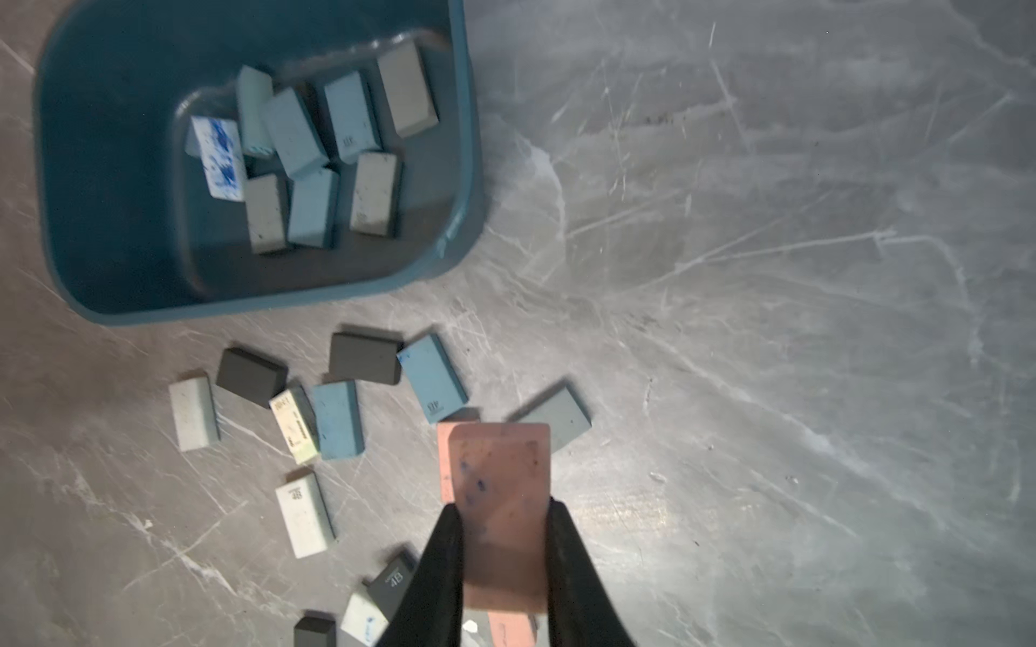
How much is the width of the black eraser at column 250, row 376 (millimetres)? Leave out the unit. 28
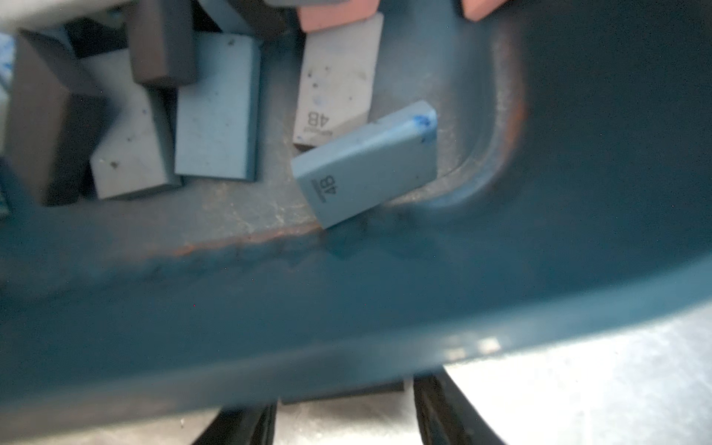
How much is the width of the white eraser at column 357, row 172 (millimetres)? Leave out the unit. 24
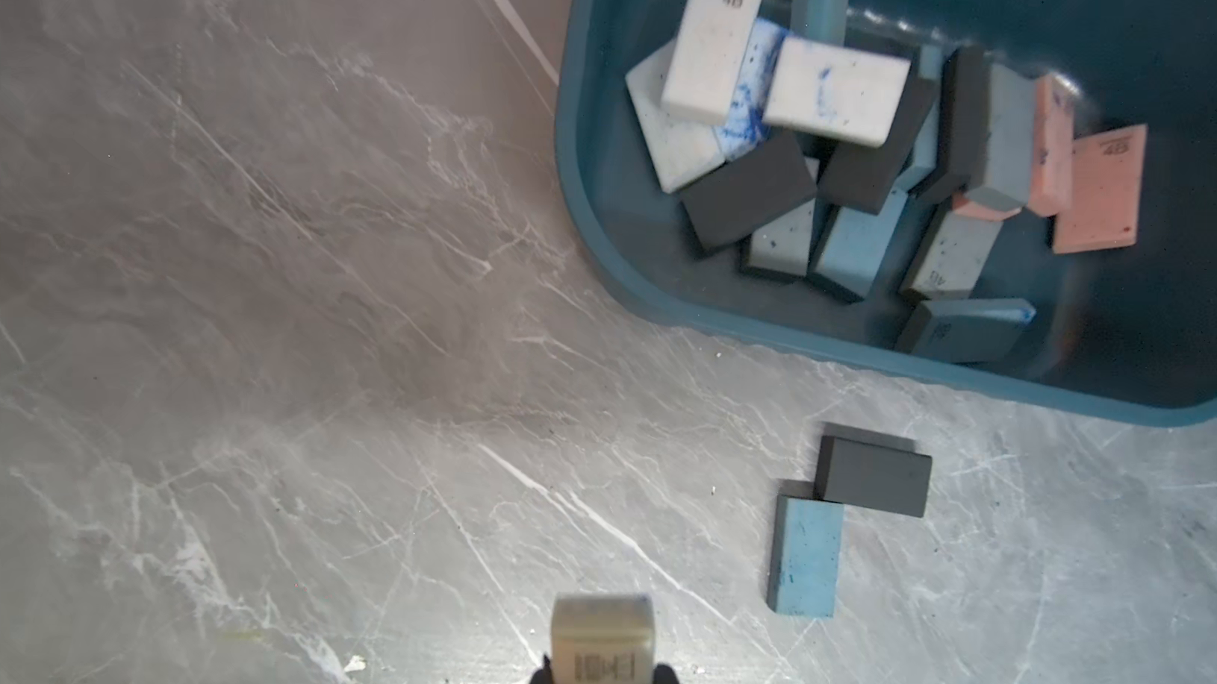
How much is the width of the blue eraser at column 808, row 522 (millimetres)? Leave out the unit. 28
